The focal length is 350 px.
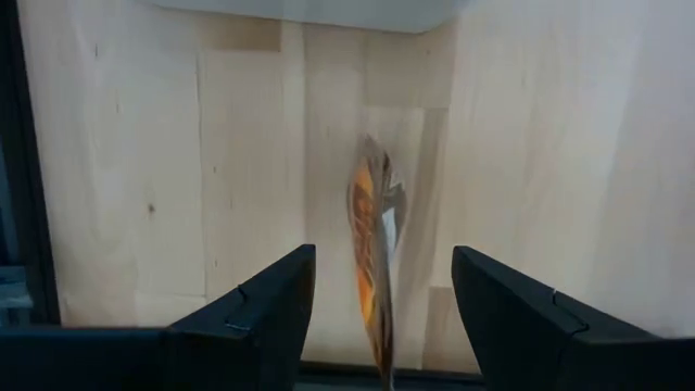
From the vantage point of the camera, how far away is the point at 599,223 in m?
0.202

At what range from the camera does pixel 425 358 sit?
224 millimetres

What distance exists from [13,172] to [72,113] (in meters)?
0.045

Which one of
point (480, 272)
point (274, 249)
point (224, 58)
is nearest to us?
point (480, 272)

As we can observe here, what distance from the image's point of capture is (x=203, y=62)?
0.193 m

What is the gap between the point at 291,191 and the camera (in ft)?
0.674

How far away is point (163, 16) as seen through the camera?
189 mm

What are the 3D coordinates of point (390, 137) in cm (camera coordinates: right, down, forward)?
(2.2, -3.5, 19.7)

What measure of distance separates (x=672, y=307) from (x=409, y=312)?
0.159m

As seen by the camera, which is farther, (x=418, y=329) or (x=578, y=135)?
(x=418, y=329)

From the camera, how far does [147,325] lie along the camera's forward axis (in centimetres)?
22.7

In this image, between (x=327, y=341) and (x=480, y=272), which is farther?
(x=327, y=341)

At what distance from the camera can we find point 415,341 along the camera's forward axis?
222mm

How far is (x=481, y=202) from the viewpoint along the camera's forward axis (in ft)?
0.664

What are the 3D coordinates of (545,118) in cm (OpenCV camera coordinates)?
(10.7, -4.4, 19.2)

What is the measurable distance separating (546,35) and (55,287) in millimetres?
327

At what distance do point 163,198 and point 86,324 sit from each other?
0.105m
